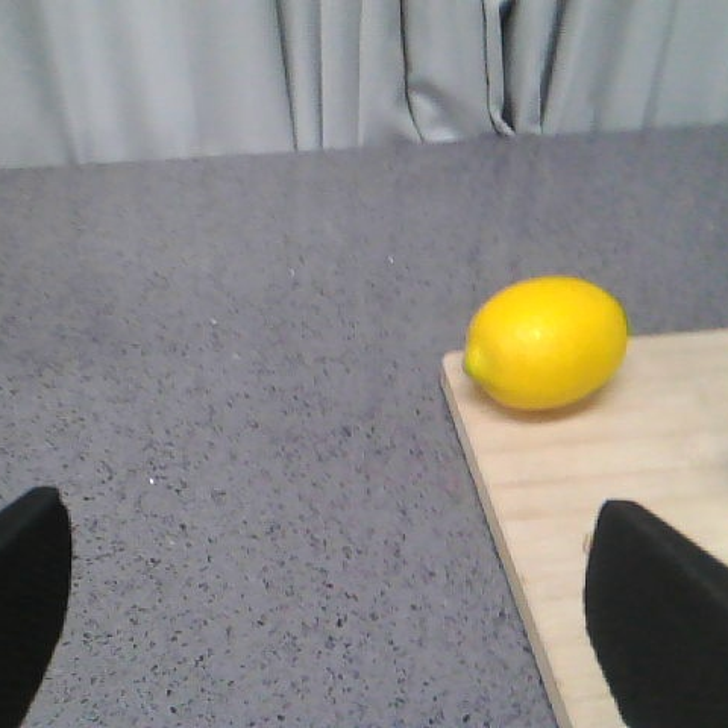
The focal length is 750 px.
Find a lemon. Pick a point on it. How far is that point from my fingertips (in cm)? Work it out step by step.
Where the fingertips would meet: at (333, 546), depth: about 11.6 cm
Lemon: at (545, 342), depth: about 35.6 cm
Forward = object depth - fingertip depth = 35.6 - 11.6 = 24.0 cm
Right of the fingertips: about 10.0 cm
Down from the fingertips: about -2.9 cm
Distance = sqrt(forward^2 + right^2 + down^2) = sqrt(24.0^2 + 10.0^2 + (-2.9)^2) = 26.2 cm
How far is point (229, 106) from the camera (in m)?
0.659
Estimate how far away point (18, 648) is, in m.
0.095
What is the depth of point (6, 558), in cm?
9.1
